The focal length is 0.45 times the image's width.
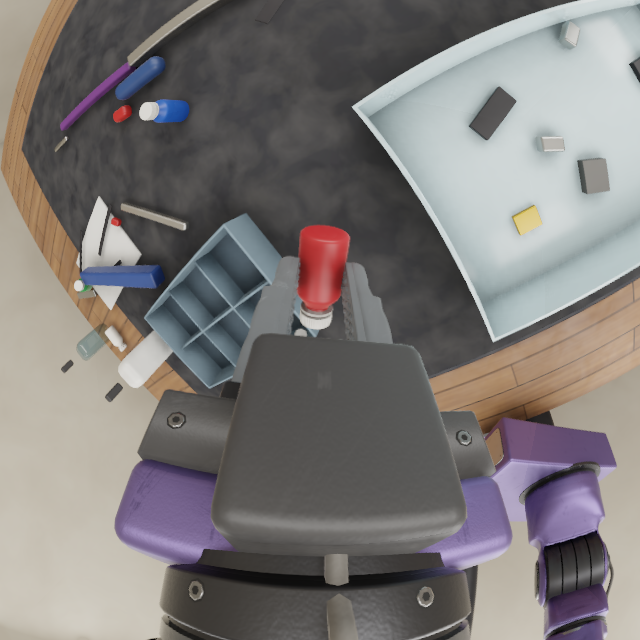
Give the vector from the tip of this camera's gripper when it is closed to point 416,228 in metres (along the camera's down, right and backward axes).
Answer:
(-0.066, 0.099, -0.108)

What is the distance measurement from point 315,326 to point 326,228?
0.201 ft

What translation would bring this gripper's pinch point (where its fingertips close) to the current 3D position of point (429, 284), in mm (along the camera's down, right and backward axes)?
(-12, 122, -137)

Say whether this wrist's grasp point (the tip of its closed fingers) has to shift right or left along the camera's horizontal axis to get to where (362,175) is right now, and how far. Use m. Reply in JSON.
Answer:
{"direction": "right", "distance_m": 0.042}

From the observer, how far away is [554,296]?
0.216m

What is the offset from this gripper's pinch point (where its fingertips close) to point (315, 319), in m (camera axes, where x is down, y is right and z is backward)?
(0.028, -0.003, -0.012)

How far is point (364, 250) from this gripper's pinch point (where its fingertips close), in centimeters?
15.3

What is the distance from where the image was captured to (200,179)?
302 mm

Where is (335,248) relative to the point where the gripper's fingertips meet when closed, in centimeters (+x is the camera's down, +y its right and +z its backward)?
(-1.0, 0.8, 1.8)

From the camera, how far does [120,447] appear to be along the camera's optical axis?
109.5 cm

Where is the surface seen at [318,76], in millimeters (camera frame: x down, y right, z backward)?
(-238, -1, -210)

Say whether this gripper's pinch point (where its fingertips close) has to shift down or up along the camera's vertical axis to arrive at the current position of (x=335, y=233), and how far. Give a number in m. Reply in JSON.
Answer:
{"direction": "up", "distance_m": 0.020}

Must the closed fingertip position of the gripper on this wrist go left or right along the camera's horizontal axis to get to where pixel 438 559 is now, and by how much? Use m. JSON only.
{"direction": "right", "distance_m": 0.020}

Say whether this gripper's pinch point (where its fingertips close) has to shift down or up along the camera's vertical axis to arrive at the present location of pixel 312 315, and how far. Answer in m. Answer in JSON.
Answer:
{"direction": "down", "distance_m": 0.025}

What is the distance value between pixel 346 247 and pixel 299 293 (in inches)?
1.56

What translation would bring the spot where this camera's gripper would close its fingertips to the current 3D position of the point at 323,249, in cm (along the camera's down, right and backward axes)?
(-0.9, 0.1, 1.9)

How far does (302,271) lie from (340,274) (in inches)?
0.85

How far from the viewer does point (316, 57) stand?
0.198m

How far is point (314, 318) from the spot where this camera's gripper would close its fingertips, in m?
0.030

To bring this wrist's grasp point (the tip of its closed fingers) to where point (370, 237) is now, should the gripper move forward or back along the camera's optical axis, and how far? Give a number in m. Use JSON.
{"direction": "forward", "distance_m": 0.127}
